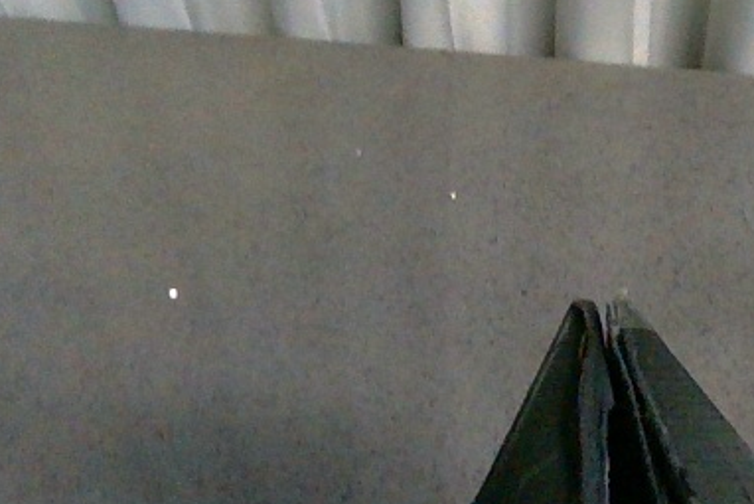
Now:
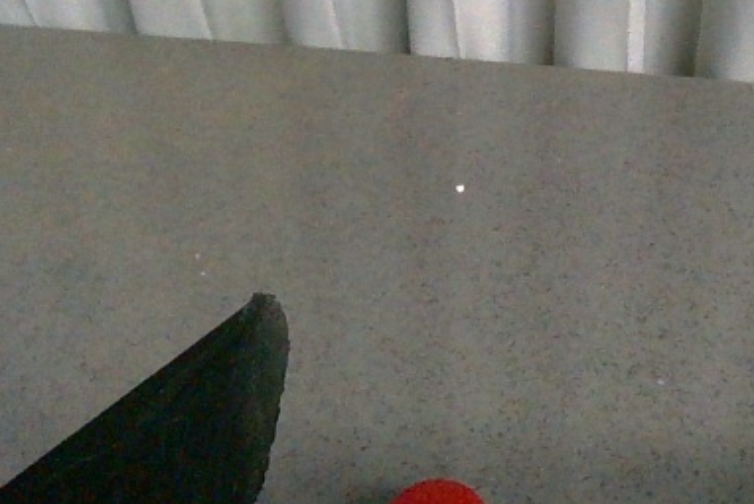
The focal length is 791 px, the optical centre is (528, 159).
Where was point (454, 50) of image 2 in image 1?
[449, 40]
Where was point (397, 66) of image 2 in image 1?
[389, 59]
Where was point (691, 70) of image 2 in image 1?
[700, 61]
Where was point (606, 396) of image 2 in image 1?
hidden
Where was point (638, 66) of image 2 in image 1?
[644, 57]
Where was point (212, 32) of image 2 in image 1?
[192, 21]
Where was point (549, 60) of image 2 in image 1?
[550, 50]
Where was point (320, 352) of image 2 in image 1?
[299, 383]
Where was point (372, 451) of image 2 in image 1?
[352, 499]
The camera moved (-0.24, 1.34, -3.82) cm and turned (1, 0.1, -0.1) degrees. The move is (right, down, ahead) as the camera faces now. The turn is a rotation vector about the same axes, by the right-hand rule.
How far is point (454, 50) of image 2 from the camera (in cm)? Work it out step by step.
Match in image 1: (449, 40)
Lens distortion: small
Without the rotation = (449, 40) rotated by (-1, -0.1, 0.1) degrees = (448, 54)
Shift in x = 448 − 454 = -6 px, too small to triangulate
Depth ≈ 73.5 cm
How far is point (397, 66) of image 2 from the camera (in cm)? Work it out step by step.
Match in image 1: (389, 59)
Lens distortion: small
Without the rotation = (389, 59) rotated by (-1, -0.1, 0.1) degrees = (388, 73)
Shift in x = 388 − 397 = -9 px, too small to triangulate
Depth ≈ 74.5 cm
